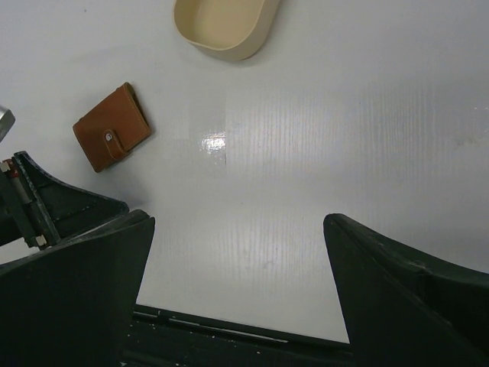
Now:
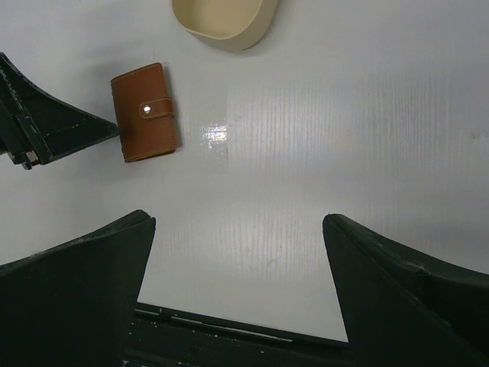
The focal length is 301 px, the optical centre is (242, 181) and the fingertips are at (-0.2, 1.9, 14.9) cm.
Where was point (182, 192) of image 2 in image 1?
[180, 196]
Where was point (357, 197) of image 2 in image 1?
[350, 201]
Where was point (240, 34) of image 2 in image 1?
[239, 45]
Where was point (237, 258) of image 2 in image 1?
[234, 260]
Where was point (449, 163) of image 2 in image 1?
[436, 168]
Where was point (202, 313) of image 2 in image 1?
[199, 314]
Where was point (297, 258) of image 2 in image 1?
[293, 260]
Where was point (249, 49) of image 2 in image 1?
[247, 59]
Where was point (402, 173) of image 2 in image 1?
[392, 178]
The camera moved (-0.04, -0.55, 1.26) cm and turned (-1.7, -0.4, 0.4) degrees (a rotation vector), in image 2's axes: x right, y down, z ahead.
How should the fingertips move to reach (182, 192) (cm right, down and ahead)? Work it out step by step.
In image 1: (180, 196)
Lens distortion: small
With the camera's turn undone = (180, 196) rotated by (1.7, 0.4, -0.4) degrees = (182, 187)
Parallax in y = 187 - 192 = -5 px, too small to triangulate
Depth ≈ 35.8 cm
Right of the camera = (x - centre x) * depth / focal length = (182 - 242) * 35.8 / 301 = -7.1 cm
Down from the camera = (y - centre y) * depth / focal length = (192 - 181) * 35.8 / 301 = 1.3 cm
From the fingertips = (right, down, depth) - fingertips = (-7.1, 1.3, 35.8) - (-0.2, 1.9, 14.9) = (-6.9, -0.6, 20.9) cm
Between the fingers? no
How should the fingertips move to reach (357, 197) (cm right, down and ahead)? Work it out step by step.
In image 1: (350, 201)
Lens distortion: small
With the camera's turn undone = (350, 201) rotated by (1.7, 0.4, -0.4) degrees = (352, 191)
Parallax in y = 191 - 197 = -6 px, too small to triangulate
Depth ≈ 29.1 cm
Right of the camera = (x - centre x) * depth / focal length = (357 - 242) * 29.1 / 301 = 11.1 cm
Down from the camera = (y - centre y) * depth / focal length = (197 - 181) * 29.1 / 301 = 1.5 cm
From the fingertips = (right, down, depth) - fingertips = (11.1, 1.5, 29.1) - (-0.2, 1.9, 14.9) = (11.3, -0.4, 14.2) cm
Between the fingers? no
